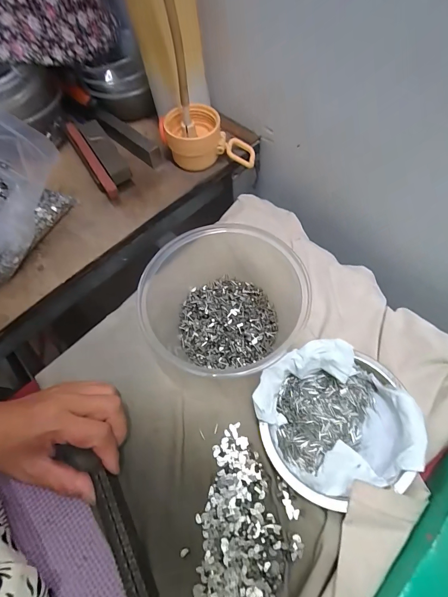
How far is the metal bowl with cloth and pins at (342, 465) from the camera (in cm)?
25.8
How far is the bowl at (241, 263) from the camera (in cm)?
29.6
